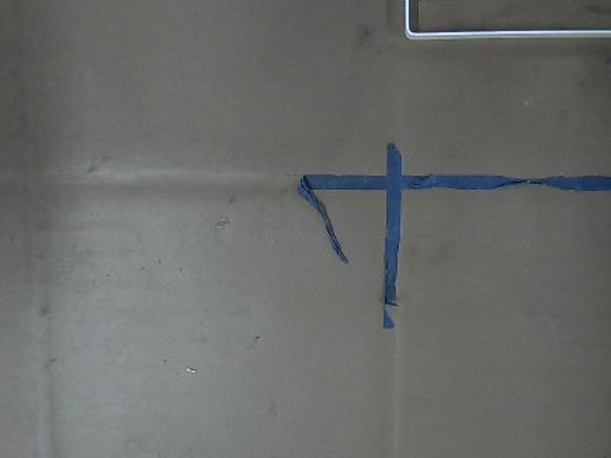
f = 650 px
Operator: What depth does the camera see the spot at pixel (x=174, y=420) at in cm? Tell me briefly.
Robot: Maybe 47.4 cm.
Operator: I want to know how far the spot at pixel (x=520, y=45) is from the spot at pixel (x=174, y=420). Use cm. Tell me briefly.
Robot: Just about 35.5 cm.
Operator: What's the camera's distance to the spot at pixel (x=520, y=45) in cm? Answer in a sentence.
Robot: The camera is 42.5 cm from the spot at pixel (x=520, y=45).
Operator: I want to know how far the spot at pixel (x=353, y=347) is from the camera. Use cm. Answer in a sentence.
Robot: It's 45.6 cm away.
